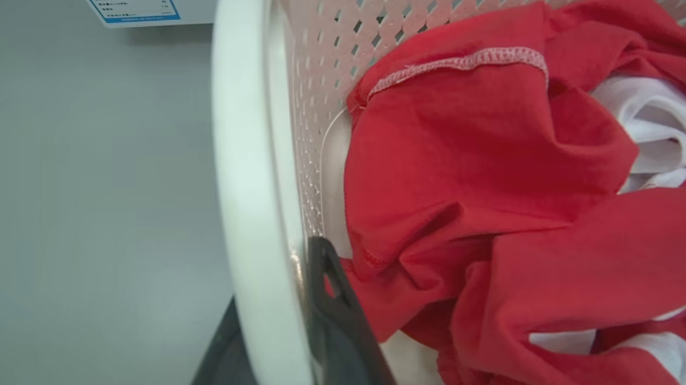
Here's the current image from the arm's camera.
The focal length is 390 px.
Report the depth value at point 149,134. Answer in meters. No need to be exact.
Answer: 0.28
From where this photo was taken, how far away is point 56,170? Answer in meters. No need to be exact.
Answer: 0.29
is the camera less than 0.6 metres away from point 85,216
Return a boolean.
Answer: True
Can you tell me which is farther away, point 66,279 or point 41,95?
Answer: point 41,95
